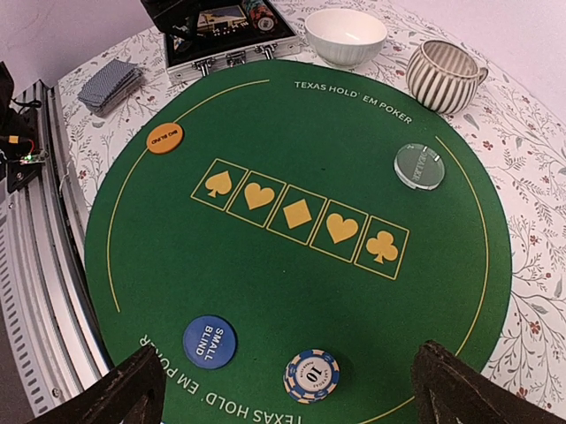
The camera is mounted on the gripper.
Quick check: the striped grey bowl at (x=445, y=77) or the blue button disc, which is closer to the claw?
Answer:
the blue button disc
